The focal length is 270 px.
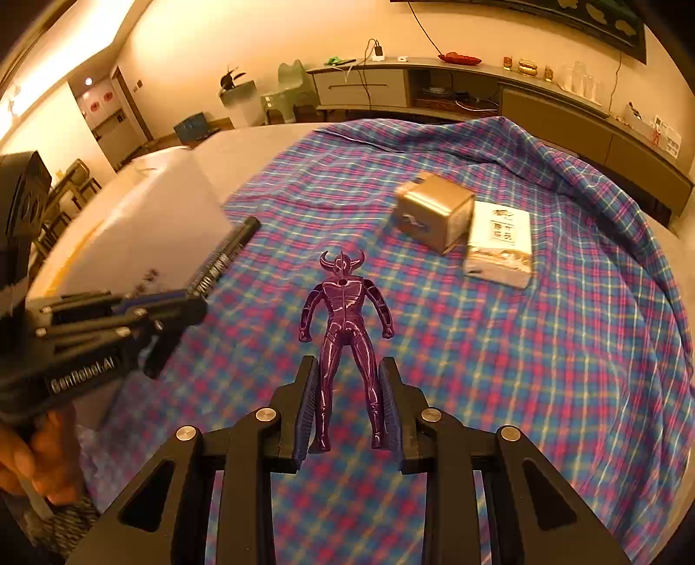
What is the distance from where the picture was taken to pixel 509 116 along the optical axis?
851mm

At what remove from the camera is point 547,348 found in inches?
5.87

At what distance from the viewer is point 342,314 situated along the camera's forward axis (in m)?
0.133

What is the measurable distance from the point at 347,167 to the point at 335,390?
0.268m

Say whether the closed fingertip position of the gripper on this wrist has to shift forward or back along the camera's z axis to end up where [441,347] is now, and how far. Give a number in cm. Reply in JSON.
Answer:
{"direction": "forward", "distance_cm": 4.0}

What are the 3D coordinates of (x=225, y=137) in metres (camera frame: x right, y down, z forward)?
(-0.321, -0.414, 0.562)

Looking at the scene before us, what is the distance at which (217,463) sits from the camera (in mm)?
62

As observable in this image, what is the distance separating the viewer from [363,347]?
12.1 cm

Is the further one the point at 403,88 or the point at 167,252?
the point at 403,88

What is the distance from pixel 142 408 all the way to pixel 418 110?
60.52 inches

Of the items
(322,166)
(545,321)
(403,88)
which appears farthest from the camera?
(403,88)

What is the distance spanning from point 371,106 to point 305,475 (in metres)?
1.625

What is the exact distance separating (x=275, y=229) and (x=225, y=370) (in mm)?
153

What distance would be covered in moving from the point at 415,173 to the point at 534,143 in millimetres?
151

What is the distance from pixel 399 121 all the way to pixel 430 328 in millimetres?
311

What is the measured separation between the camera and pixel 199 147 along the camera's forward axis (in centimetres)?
58.6

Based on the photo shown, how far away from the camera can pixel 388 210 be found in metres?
0.239

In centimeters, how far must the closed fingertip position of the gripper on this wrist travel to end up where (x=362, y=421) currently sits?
5.0

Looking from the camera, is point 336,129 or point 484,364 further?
point 336,129

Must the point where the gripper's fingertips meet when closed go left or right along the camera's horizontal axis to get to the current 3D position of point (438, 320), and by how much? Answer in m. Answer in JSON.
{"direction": "right", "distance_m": 0.064}

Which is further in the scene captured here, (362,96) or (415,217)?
(362,96)

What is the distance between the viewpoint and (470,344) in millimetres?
166

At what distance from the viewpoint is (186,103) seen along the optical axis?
230.3 centimetres

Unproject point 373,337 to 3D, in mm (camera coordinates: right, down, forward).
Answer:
(18, 30, 185)

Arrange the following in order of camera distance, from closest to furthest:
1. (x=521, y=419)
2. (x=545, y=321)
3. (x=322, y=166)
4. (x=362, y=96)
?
(x=521, y=419), (x=545, y=321), (x=322, y=166), (x=362, y=96)

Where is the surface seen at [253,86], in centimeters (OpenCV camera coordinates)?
(-79.2, -176.1, 164.6)

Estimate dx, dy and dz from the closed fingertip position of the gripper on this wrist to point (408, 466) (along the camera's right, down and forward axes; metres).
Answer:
(0.016, 0.012, -0.066)
